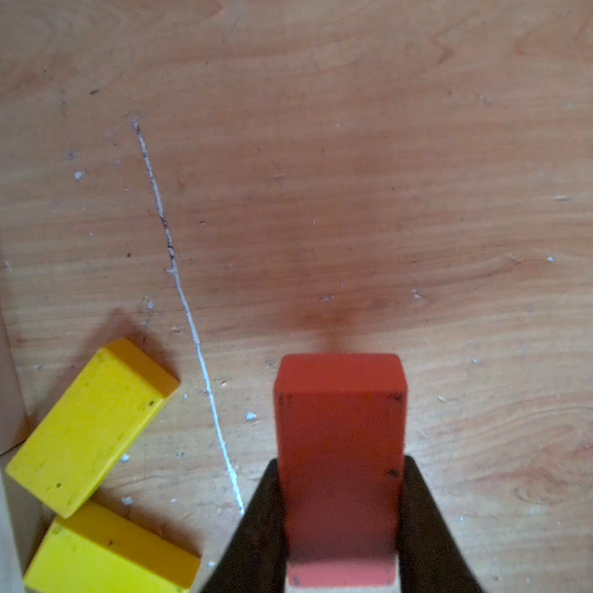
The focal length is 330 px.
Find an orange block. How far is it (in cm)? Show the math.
Pixel: (340, 394)
Edges: (278, 470), (402, 470)
Size in the image = 402 - 278 = 124 px
True size ≈ 3.0 cm
Depth = focal length · true size / size in the image = 330 · 3.0 / 124 = 8.0 cm
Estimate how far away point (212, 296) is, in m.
0.133
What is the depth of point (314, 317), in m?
0.135
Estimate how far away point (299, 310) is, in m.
0.135
